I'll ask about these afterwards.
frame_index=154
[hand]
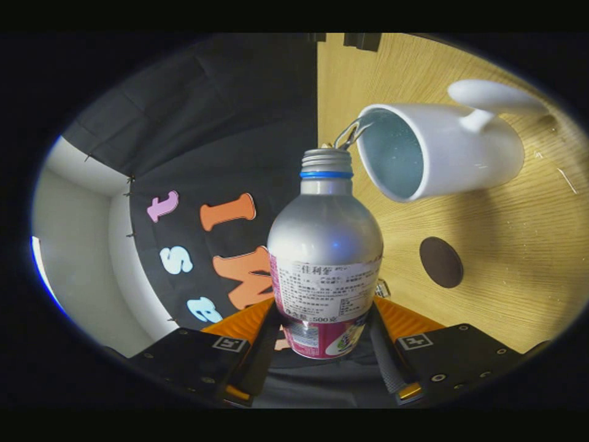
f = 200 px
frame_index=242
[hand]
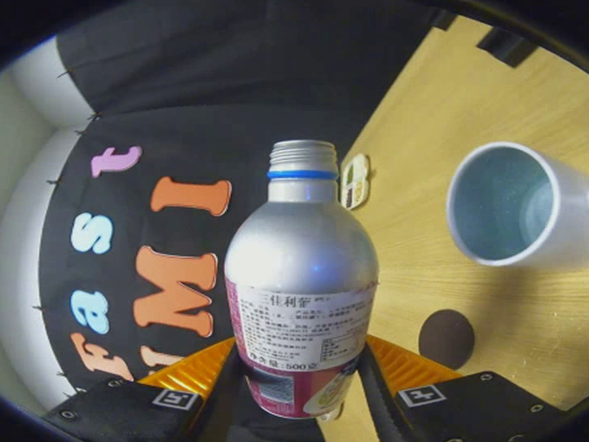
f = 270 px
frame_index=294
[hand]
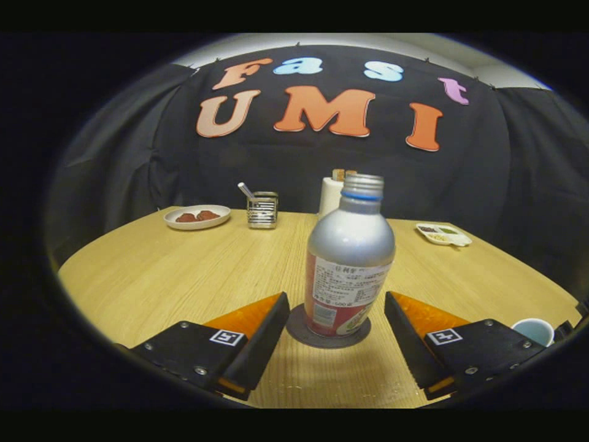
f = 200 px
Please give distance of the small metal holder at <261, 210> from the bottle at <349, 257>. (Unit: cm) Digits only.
42
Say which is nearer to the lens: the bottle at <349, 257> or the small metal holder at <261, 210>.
bottle
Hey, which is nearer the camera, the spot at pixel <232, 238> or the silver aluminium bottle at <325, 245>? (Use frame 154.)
silver aluminium bottle at <325, 245>
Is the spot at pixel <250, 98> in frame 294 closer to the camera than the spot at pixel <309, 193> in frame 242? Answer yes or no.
no
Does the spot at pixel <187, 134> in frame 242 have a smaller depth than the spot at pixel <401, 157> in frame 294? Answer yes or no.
no
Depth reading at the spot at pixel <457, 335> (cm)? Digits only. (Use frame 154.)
5
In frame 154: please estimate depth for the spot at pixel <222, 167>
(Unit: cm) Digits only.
97
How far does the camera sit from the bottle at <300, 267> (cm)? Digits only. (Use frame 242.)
9
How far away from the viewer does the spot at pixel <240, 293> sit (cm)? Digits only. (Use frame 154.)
97
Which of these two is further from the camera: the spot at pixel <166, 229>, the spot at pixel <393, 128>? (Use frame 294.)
spot at pixel <393, 128>
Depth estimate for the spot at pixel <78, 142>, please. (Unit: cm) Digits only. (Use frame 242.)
90
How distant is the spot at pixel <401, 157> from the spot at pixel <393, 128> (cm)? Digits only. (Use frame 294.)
15
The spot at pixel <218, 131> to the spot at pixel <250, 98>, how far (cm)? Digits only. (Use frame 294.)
22
